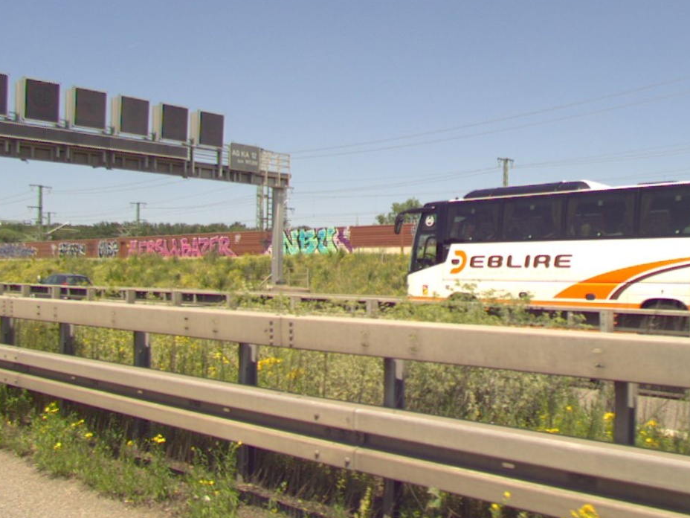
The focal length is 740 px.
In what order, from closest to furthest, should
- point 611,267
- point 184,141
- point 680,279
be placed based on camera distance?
point 680,279 < point 611,267 < point 184,141

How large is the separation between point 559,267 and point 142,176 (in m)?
22.5

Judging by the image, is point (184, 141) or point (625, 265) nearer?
point (625, 265)

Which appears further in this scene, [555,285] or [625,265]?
[555,285]

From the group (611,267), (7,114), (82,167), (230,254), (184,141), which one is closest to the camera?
(611,267)

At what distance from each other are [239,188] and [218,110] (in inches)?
153

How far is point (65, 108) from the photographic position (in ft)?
102

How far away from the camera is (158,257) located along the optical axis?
72.8 metres

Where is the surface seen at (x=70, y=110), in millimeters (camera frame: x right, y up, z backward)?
(-10821, 5720, -30505)

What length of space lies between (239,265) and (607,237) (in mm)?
49326

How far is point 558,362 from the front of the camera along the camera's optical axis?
12.8 m

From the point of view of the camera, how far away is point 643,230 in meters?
14.6

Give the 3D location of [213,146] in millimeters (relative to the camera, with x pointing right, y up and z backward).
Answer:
(-5986, 5075, -34899)

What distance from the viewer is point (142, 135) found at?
33039mm

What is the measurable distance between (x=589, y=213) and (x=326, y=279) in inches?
1300

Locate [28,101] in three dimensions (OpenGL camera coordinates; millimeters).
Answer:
(-12036, 5861, -29557)

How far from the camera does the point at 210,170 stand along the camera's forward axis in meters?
35.9

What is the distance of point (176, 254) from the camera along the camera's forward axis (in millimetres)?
70331

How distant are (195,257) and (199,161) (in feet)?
113

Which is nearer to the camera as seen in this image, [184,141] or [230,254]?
[184,141]

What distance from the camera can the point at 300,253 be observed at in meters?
56.7

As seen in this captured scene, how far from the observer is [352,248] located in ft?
172

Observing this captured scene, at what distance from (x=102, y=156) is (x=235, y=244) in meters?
31.4
